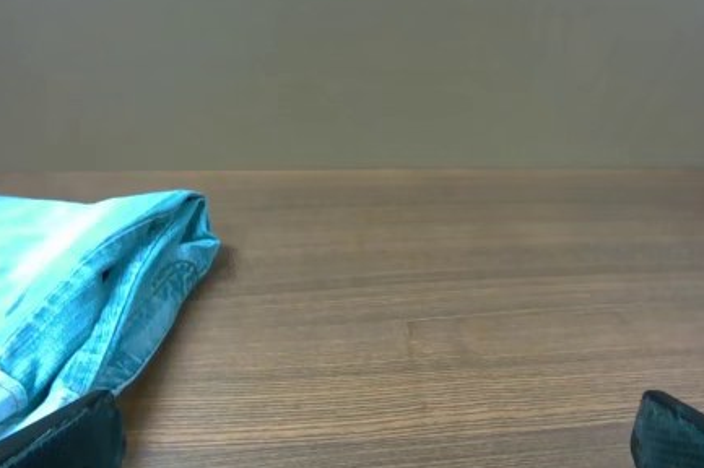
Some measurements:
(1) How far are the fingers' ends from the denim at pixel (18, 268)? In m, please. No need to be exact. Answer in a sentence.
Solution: Right now, the denim at pixel (18, 268) is 0.37 m from the gripper tips.
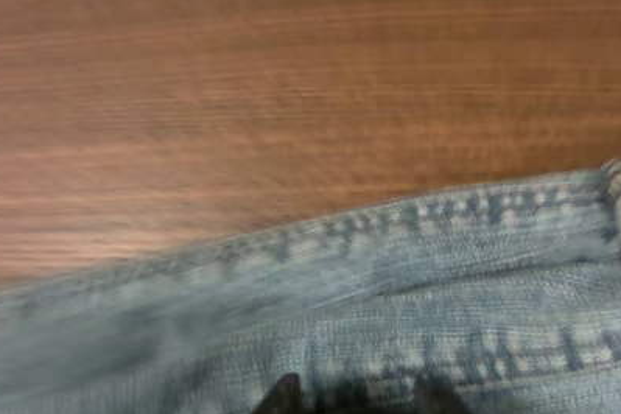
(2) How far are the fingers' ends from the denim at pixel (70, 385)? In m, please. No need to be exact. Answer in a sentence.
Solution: Right now, the denim at pixel (70, 385) is 0.08 m from the gripper tips.
